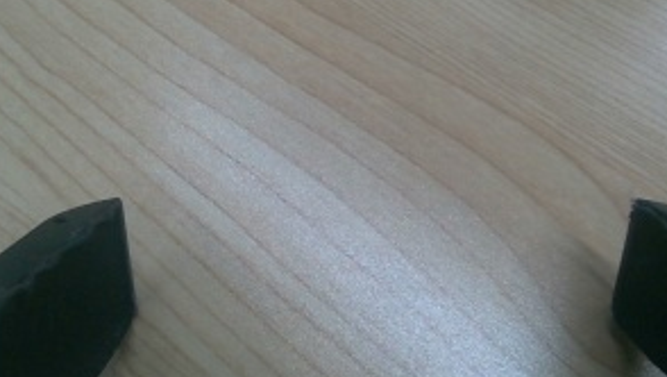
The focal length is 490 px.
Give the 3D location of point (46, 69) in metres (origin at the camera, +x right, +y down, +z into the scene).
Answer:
(-0.072, -0.030, 0.122)

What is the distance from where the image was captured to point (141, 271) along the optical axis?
0.326 feet

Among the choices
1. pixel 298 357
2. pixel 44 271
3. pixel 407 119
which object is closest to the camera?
pixel 44 271

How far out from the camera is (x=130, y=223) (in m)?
0.10

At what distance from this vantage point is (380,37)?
0.416 feet

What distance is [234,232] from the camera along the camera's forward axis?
10.3 cm

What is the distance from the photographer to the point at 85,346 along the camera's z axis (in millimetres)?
71

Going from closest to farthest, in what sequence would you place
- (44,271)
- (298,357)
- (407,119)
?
(44,271) < (298,357) < (407,119)

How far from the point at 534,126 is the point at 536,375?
55mm

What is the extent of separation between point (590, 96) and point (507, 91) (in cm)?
2.0

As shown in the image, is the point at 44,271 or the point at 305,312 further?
the point at 305,312

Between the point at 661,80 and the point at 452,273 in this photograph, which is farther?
the point at 661,80

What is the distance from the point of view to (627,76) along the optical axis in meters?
0.12

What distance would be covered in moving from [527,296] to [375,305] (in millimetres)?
30

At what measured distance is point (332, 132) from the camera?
0.374ft

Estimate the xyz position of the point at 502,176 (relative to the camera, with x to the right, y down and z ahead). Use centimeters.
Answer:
(3.7, -0.3, 10.9)

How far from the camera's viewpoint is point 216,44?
0.412ft

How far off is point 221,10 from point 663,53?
11.5 cm

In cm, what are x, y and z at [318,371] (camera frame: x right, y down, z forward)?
(-0.3, 3.4, 9.1)

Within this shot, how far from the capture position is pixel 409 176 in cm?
10.9

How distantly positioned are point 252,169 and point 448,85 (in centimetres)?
5.1

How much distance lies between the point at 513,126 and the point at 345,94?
4.0cm

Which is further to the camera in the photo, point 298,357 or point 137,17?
point 137,17
